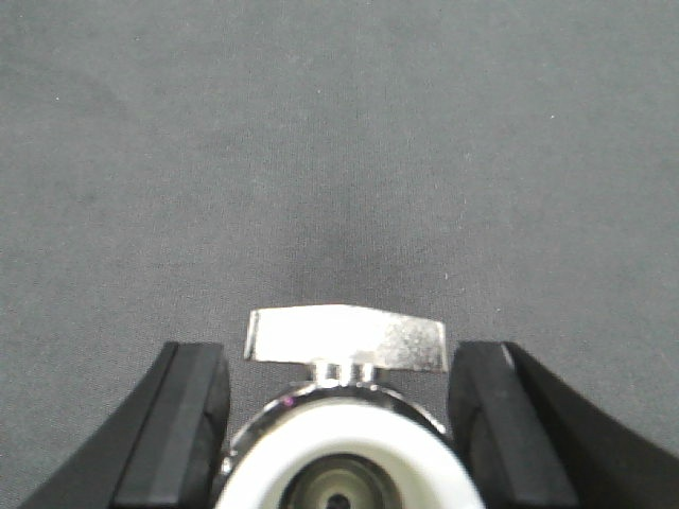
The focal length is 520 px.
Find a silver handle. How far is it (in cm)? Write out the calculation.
Position in the image: (346, 339)
Opposite edges: (344, 304), (344, 381)
Size in pixels = 381 − 304 = 77 px
Actual size ≈ 1.7 cm
Depth = focal length × actual size ÷ size in pixels = 520 × 1.7 ÷ 77 = 11.5 cm
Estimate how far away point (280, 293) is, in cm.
40.3
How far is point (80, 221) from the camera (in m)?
0.435
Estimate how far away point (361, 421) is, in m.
0.093
